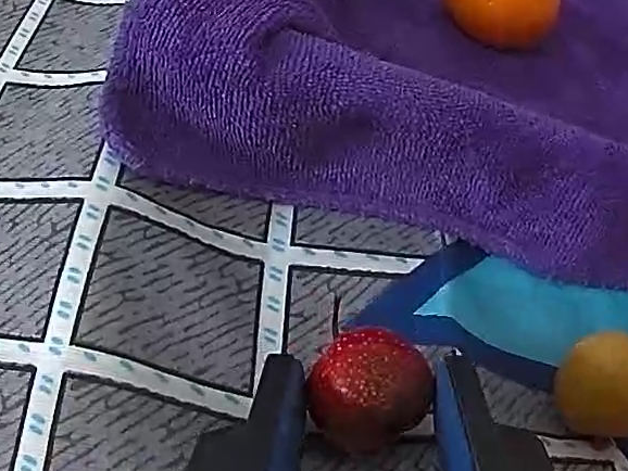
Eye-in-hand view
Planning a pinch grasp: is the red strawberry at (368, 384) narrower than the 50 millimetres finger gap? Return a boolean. true
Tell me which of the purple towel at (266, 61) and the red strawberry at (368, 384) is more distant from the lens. the purple towel
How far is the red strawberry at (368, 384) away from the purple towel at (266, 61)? about 0.068 metres
